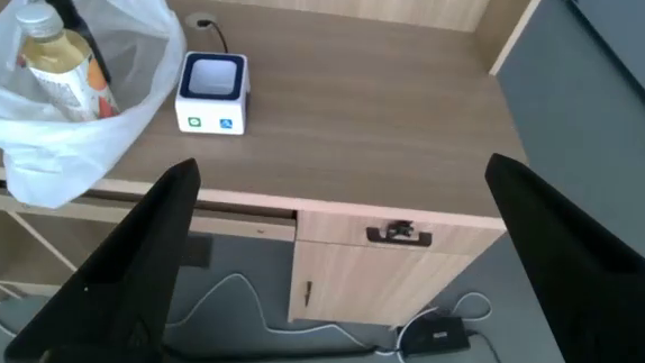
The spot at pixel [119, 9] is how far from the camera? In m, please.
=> 0.572 m.
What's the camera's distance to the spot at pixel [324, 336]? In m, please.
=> 1.018 m.
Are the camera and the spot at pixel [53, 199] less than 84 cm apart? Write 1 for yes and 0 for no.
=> 1
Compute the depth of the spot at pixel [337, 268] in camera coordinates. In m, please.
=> 0.716 m.
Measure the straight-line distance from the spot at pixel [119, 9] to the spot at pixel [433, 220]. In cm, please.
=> 58.2 cm.
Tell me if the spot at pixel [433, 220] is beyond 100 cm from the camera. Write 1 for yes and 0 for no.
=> 0
